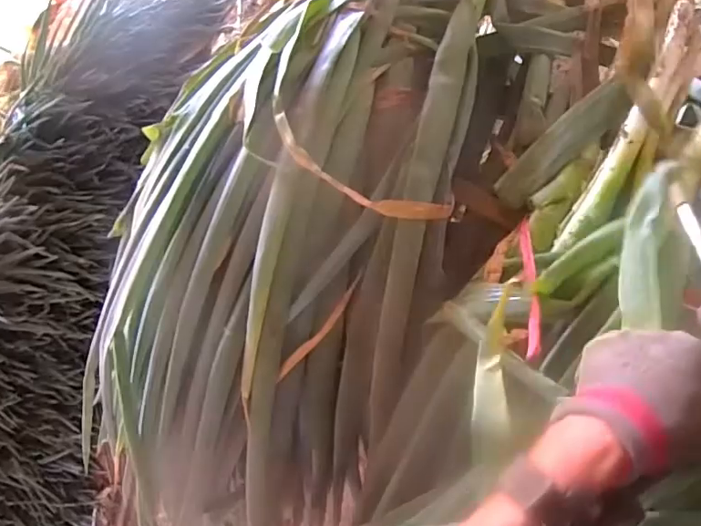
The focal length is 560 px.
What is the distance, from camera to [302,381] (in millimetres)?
491

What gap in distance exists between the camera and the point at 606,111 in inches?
18.27

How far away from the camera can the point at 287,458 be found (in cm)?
50.3

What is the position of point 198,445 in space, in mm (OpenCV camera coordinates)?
(-151, 155, 493)

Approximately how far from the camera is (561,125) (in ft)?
1.571

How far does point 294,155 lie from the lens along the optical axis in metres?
0.474

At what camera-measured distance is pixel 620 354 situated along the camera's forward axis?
0.290 meters

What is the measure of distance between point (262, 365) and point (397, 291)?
5.24 inches

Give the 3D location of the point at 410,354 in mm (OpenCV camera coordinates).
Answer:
(52, 78, 476)

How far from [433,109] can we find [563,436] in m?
0.316

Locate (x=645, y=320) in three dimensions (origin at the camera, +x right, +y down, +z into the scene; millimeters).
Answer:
(207, 38, 352)

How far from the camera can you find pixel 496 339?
0.388m

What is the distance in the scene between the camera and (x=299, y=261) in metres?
0.476

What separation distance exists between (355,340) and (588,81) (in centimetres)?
33.6

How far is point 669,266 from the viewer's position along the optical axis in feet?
1.319
